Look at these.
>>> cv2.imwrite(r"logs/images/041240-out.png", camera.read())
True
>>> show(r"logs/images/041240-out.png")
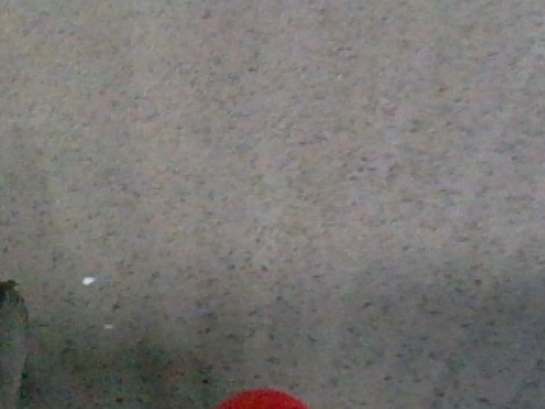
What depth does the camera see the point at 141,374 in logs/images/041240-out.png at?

Estimated at 29.2 cm.

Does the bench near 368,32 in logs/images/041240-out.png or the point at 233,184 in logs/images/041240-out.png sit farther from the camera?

The bench near 368,32 in logs/images/041240-out.png, by depth.

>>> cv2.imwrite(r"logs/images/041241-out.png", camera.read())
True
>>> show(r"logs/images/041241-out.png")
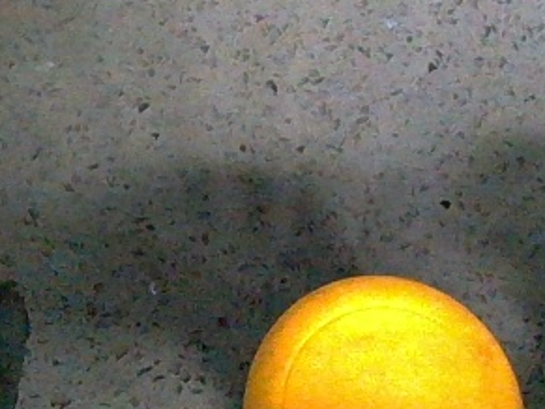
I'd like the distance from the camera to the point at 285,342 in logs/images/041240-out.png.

Somewhere near 30.2 cm.

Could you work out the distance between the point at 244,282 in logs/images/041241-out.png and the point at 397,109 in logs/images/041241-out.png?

Around 6.3 cm.

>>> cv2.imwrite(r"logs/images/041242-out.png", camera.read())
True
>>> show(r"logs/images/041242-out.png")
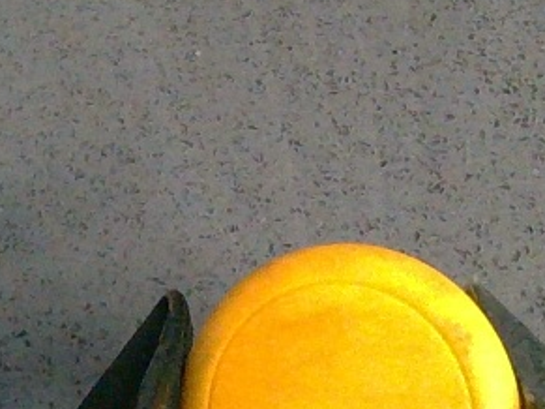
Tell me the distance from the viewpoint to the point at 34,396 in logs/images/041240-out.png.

About 28.4 cm.

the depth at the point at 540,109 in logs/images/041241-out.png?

The depth is 20.1 cm.

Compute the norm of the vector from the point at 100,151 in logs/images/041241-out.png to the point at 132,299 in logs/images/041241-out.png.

They're about 4.1 cm apart.

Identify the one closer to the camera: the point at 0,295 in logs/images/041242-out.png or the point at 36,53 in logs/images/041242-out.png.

The point at 0,295 in logs/images/041242-out.png is in front.

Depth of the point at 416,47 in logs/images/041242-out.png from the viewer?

Depth: 28.4 cm.

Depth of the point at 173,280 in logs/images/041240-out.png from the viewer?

Maybe 31.5 cm.

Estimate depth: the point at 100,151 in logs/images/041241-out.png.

About 19.6 cm from the camera.

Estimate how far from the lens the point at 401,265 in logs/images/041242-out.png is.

Looks like 8.6 cm.

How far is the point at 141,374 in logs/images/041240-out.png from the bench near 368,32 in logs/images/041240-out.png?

Somewhere around 22.3 cm.

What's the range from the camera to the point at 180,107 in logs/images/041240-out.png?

That's 37.0 cm.

